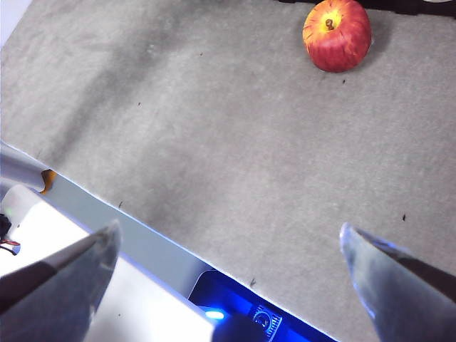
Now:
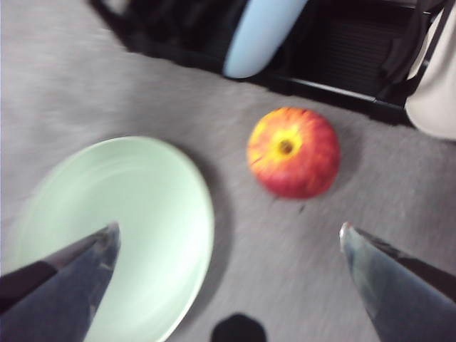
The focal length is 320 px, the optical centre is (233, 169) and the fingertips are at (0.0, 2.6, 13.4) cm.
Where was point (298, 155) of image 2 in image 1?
[338, 27]
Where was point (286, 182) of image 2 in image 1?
[330, 48]
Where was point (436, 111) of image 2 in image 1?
out of view
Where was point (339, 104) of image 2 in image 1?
[372, 6]
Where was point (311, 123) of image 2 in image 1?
[347, 4]
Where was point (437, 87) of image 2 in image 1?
out of view
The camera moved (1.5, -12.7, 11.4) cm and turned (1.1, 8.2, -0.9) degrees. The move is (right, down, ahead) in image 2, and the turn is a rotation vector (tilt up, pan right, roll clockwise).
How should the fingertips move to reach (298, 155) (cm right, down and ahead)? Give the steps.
Same point in image 1: (338, 27)
Lens distortion: small
Corrected for the turn = (338, 27) rotated by (-1.1, -8.2, 0.9) degrees = (291, 40)
Disparity in y = 40 − 155 = -115 px
Pixels from centre = 40 − 169 = -129 px
Depth = (focal length × move down − pixels from centre × move ahead) ÷ disparity = (320 × (-12.7) − (-129) × 11.4) ÷ (-115) = (-4064 − (-1470.6)) ÷ (-115) = -2593.4 ÷ (-115) = 22.6 cm
Right of the camera = (x − centre x) × depth ÷ focal length = (298 − 233) × 22.6 ÷ 320 = 4.6 cm
Down from the camera = (y − centre y) × depth ÷ focal length = (155 − 169) × 22.6 ÷ 320 = -1.0 cm
From the fingertips = (right, down, depth) − fingertips = (4.6, -1.0, 22.6) − (0.0, 2.6, 13.4) = (4.6, -3.6, 9.2) cm
Would the fingertips close on that exact spot? no
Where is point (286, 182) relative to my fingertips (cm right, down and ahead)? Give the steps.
Same point in image 1: (330, 48)
Lens distortion: small
Corrected for the turn = (330, 48) rotated by (-1.1, -8.2, 0.9) degrees = (283, 60)
Disparity in y = 60 − 182 = -122 px
Pixels from centre = 60 − 169 = -109 px
Depth = (focal length × move down − pixels from centre × move ahead) ÷ disparity = (320 × (-12.7) − (-109) × 11.4) ÷ (-122) = (-4064 − (-1242.6)) ÷ (-122) = -2821.4 ÷ (-122) = 23.1 cm
Right of the camera = (x − centre x) × depth ÷ focal length = (286 − 233) × 23.1 ÷ 320 = 3.8 cm
Down from the camera = (y − centre y) × depth ÷ focal length = (182 − 169) × 23.1 ÷ 320 = 0.9 cm
From the fingertips = (right, down, depth) − fingertips = (3.8, 0.9, 23.1) − (0.0, 2.6, 13.4) = (3.8, -1.7, 9.7) cm
Would the fingertips close on that exact spot? no
